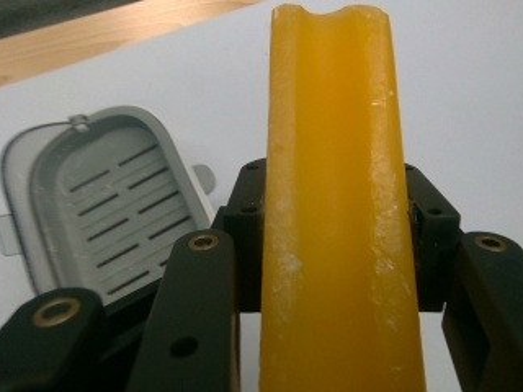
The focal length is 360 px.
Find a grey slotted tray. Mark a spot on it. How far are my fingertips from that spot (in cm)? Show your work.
Where the fingertips would meet: at (319, 180), depth ≈ 10.8 cm
Grey slotted tray: at (111, 196), depth ≈ 19.8 cm
Forward = object depth - fingertip depth = 19.8 - 10.8 = 9.0 cm
Right of the fingertips ≈ -11.2 cm
Down from the fingertips ≈ 0.5 cm
Total distance = √(forward² + right² + down²) = √(9.0² + (-11.2)² + 0.5²) = 14.4 cm
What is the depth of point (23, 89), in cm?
24.8
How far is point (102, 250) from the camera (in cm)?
19.0
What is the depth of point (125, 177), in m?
0.200
